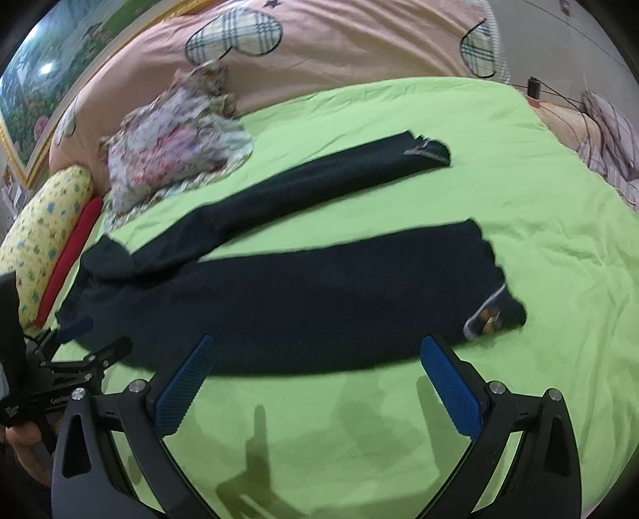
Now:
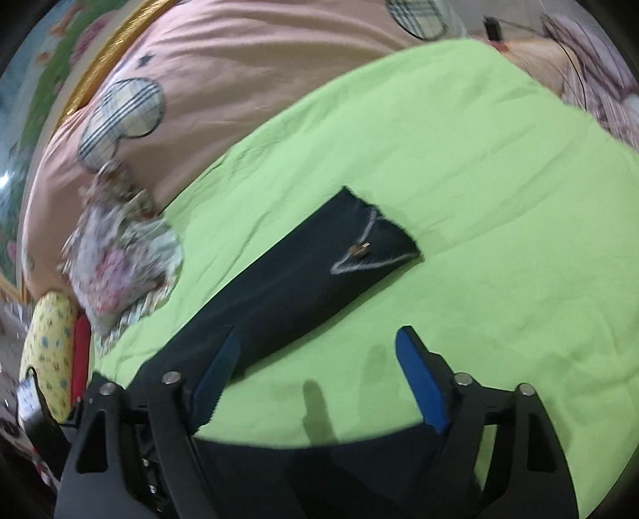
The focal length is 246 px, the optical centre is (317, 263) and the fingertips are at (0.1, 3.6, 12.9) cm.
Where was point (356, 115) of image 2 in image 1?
[419, 102]
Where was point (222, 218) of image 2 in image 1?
[301, 131]
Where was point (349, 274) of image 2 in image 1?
[414, 156]
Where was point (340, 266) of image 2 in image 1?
[409, 151]
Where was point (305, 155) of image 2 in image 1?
[379, 112]
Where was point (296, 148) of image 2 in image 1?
[372, 107]
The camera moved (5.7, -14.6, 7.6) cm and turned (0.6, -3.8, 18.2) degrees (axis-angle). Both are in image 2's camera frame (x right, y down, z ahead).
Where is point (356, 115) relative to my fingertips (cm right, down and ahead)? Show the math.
Same point in image 1: (419, 102)
Lens distortion: too large to triangulate
Estimated depth ≈ 25.6 cm
Right of the camera ≈ 4.7 cm
Down from the camera ≈ -17.9 cm
From the fingertips = (right, down, depth) − fingertips = (4.7, -17.9, 25.6) − (0.1, 3.6, 12.9) = (4.6, -21.5, 12.7) cm
Between the fingers? no
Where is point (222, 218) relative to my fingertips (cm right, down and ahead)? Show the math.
Same point in image 1: (301, 131)
Lens distortion: too large to triangulate
Estimated depth ≈ 31.0 cm
Right of the camera ≈ -12.8 cm
Down from the camera ≈ -6.1 cm
From the fingertips = (right, down, depth) − fingertips = (-12.8, -6.1, 31.0) − (0.1, 3.6, 12.9) = (-12.9, -9.7, 18.1) cm
Between the fingers? no
